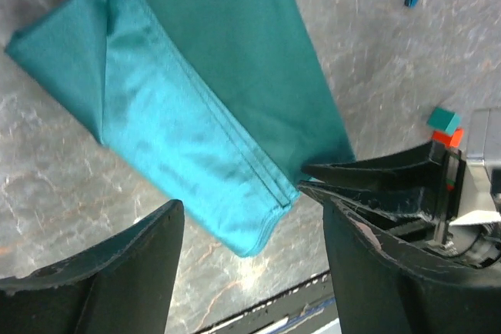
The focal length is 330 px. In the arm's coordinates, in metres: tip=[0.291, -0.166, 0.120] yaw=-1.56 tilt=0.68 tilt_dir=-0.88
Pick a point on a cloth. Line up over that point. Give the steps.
Cloth: at (98, 51)
Going straight down, the gripper lands at: (170, 131)
Gap right in the image ~ -0.038 m
Gap up in the image ~ 0.058 m
Image right, in the arm's axes = (cos(yaw), sin(yaw)) = (cos(-1.56), sin(-1.56)) = (0.011, -1.000)
Image up, in the arm's axes = (-sin(yaw), cos(yaw)) = (1.000, 0.011)
Move = gap right * image right + gap up * image up = -0.038 * (0.011, -1.000) + 0.058 * (1.000, 0.011) = (0.058, 0.039) m
Goal = tip + move = (0.291, -0.166) + (0.058, 0.039) = (0.349, -0.127) m
Length of the move = sqrt(0.058**2 + 0.039**2) = 0.070 m
Lined up already (within 0.02 m)? 0.070 >= 0.02, so no
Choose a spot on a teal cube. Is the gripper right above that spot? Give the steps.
Teal cube: at (444, 119)
Going straight down, the gripper lands at: (170, 131)
Gap right in the image ~ 0.343 m
Gap up in the image ~ -0.056 m (as if seen from straight overhead; perspective puts the point's pixel above the landing spot)
Image right, in the arm's axes = (cos(yaw), sin(yaw)) = (cos(-1.56), sin(-1.56)) = (0.011, -1.000)
Image up, in the arm's axes = (-sin(yaw), cos(yaw)) = (1.000, 0.011)
Move = gap right * image right + gap up * image up = 0.343 * (0.011, -1.000) + (-0.056) * (1.000, 0.011) = (-0.052, -0.344) m
Goal = tip + move = (0.291, -0.166) + (-0.052, -0.344) = (0.239, -0.510) m
Length of the move = sqrt((-0.052)**2 + (-0.344)**2) = 0.348 m
Lined up (within 0.02 m)? 0.348 >= 0.02, so no
